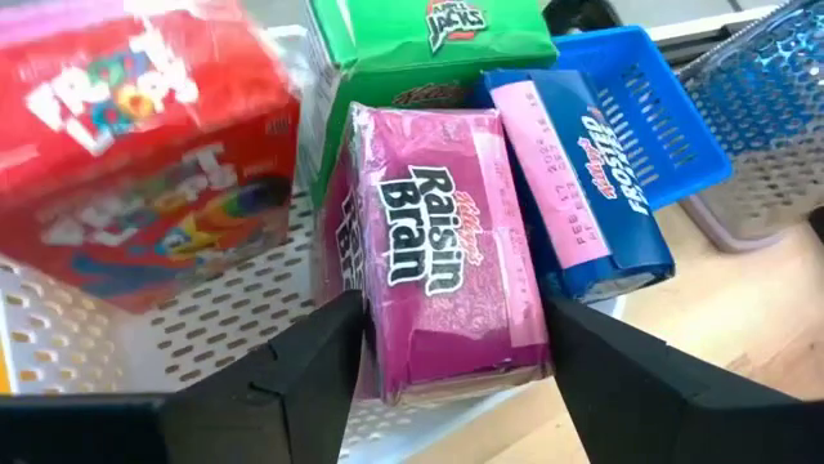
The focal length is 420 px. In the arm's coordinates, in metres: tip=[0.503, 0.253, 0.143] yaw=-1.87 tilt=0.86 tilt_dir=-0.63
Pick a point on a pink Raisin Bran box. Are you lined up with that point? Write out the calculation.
Pink Raisin Bran box: at (421, 226)
Spot straight below the gripper: (454, 308)
Offset right in the picture ≈ -0.016 m
Offset up in the picture ≈ 0.013 m
Picture right, in the arm's axes = (cos(yaw), sin(yaw)) = (cos(-1.87), sin(-1.87)) = (-0.295, -0.956)
Picture up, in the arm's axes = (-sin(yaw), cos(yaw)) = (0.956, -0.295)
Move = offset right × picture right + offset up × picture up = -0.016 × (-0.295, -0.956) + 0.013 × (0.956, -0.295) = (0.017, 0.011) m
Target = tip + move = (0.503, 0.253) + (0.017, 0.011) = (0.520, 0.264) m
Length of the move = √(0.017² + 0.011²) = 0.02025 m
Lined up (within 0.02 m)? 0.02025 ≥ 0.02, so no
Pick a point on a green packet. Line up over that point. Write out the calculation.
Green packet: at (402, 53)
Spot straight below the gripper: (454, 308)
Offset right in the picture ≈ -0.022 m
Offset up in the picture ≈ 0.062 m
Picture right, in the arm's axes = (cos(yaw), sin(yaw)) = (cos(-1.87), sin(-1.87)) = (-0.295, -0.956)
Picture up, in the arm's axes = (-sin(yaw), cos(yaw)) = (0.956, -0.295)
Move = offset right × picture right + offset up × picture up = -0.022 × (-0.295, -0.956) + 0.062 × (0.956, -0.295) = (0.066, 0.003) m
Target = tip + move = (0.503, 0.253) + (0.066, 0.003) = (0.569, 0.256) m
Length of the move = √(0.066² + 0.003²) = 0.066 m
Lined up already (within 0.02 m)? 0.066 ≥ 0.02, so no
